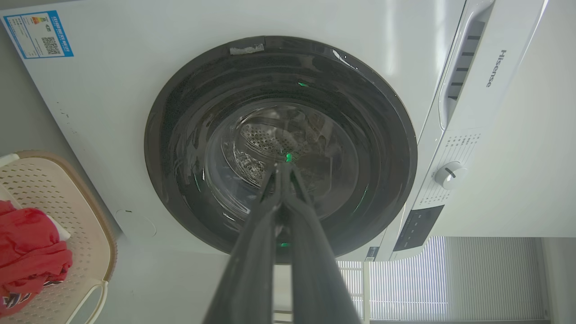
[request] Could you work out the distance between the spot at pixel (224, 209) and the basket at (58, 198), in cm? Don't use digits.
[reply] Thirty centimetres
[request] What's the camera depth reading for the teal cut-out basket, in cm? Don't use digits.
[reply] Not found
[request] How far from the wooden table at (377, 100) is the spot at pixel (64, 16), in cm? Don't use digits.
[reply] Not in view
[request] How far from the camera would you say the spot at pixel (406, 46) is, in cm? Don't use digits.
[reply] Thirty-two centimetres
[request] Does the spot at pixel (105, 95) fall at a range of less than 20 centimetres from the camera? Answer yes or no.
[reply] No
